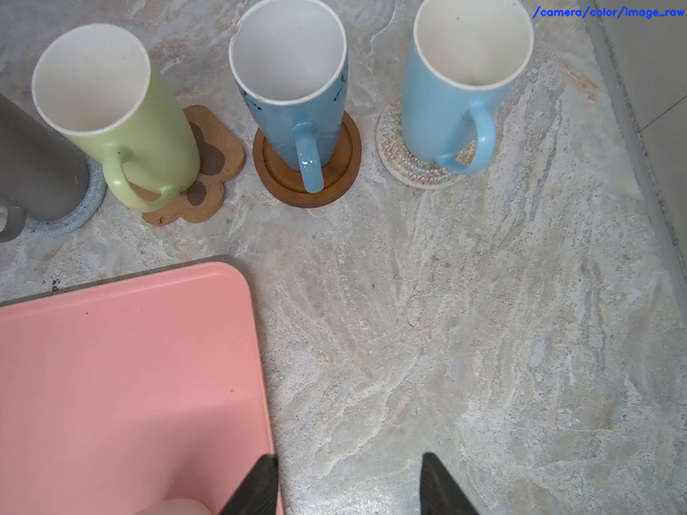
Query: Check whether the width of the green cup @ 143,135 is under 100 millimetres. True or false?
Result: true
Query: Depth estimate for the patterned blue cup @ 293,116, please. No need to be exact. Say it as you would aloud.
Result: two hundred seventeen millimetres
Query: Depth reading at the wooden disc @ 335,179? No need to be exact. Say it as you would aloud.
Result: three hundred nine millimetres
